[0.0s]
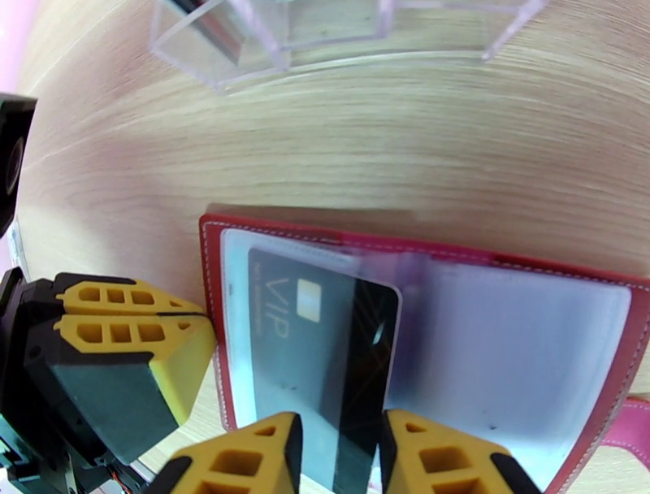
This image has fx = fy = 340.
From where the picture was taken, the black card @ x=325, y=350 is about nine centimetres away.
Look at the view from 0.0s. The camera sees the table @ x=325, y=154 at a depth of ten centimetres.
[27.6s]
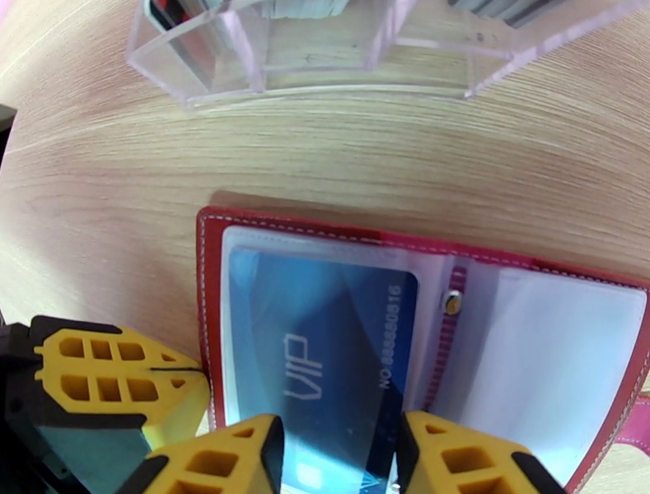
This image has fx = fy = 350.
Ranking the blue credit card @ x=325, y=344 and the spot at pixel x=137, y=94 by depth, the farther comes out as the spot at pixel x=137, y=94.
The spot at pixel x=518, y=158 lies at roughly eight centimetres from the camera.
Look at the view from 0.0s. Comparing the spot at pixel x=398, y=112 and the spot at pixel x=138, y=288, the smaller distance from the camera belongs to the spot at pixel x=398, y=112.
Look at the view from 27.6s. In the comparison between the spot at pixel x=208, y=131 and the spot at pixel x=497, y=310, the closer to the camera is the spot at pixel x=497, y=310.
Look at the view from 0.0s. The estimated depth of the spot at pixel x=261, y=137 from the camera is eleven centimetres.
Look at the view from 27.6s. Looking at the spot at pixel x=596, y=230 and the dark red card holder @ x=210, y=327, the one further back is the dark red card holder @ x=210, y=327.
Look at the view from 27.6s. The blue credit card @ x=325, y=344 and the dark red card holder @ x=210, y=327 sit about four centimetres from each other.
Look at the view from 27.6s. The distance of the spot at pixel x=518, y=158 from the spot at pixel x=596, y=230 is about three centimetres.
